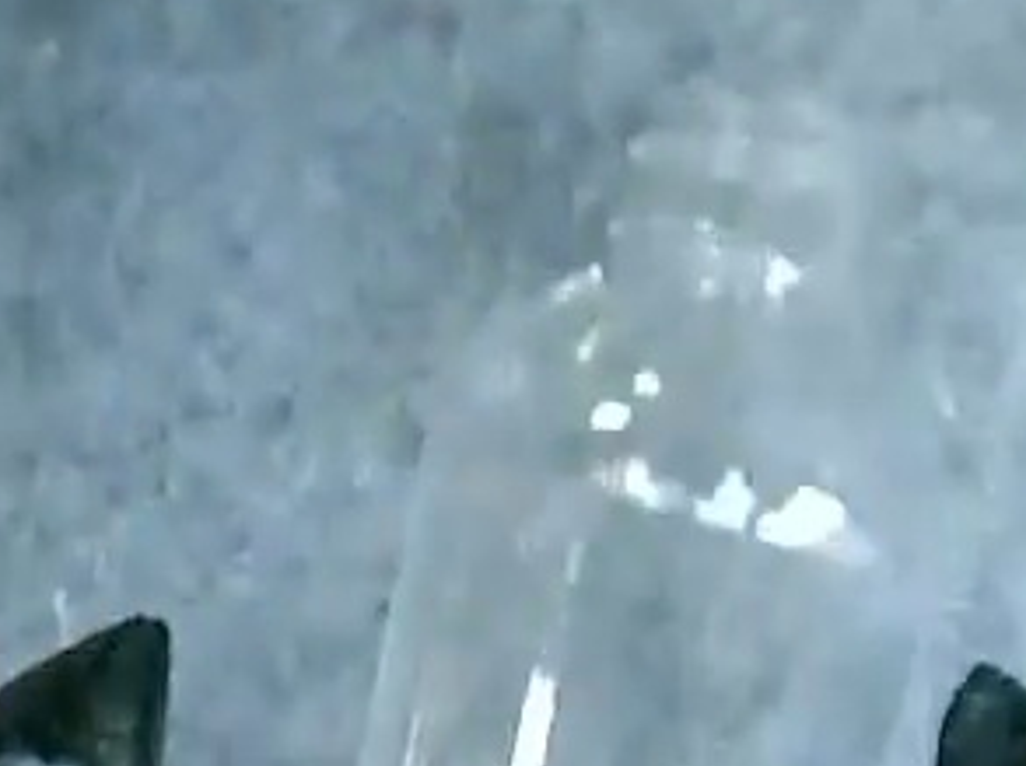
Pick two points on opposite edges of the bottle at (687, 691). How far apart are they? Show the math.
Actual span ~ 4.9 cm
Edge pixels: (391, 633), (889, 732)
Span in pixels = sqrt((889 - 391)**2 + (732 - 633)**2) = 508 px
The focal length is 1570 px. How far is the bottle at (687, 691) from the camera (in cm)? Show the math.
Distance = focal length * actual span / span in pixels = 1570 * 4.9 / 508 = 15.1 cm
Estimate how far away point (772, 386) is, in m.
0.147
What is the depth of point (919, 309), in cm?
14.6
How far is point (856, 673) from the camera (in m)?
0.152
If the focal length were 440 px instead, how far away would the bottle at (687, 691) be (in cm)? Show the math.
Distance = focal length * actual span / span in pixels = 440 * 4.9 / 508 = 4.2 cm
